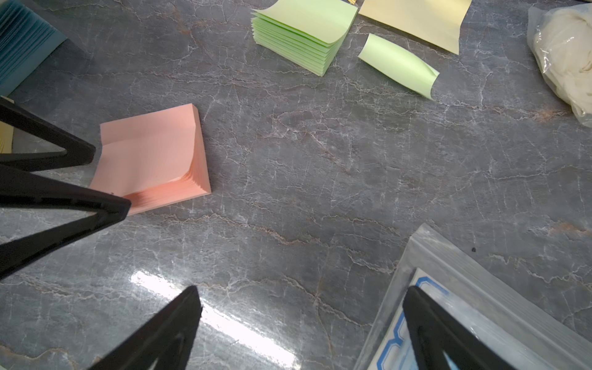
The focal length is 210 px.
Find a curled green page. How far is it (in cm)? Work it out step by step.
Position in the image: (383, 54)
Opposite edges: (364, 46), (433, 82)
Size in the image = √((433 − 364)² + (82 − 46)²) = 78 px
Real size ≈ 7.5 cm
Distance = focal length × real size ÷ size in the image = 210 × 7.5 ÷ 78 = 20.2 cm
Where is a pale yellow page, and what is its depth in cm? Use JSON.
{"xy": [430, 19], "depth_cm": 22.2}
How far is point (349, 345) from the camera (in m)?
0.156
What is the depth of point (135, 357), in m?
0.062
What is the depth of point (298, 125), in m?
0.196
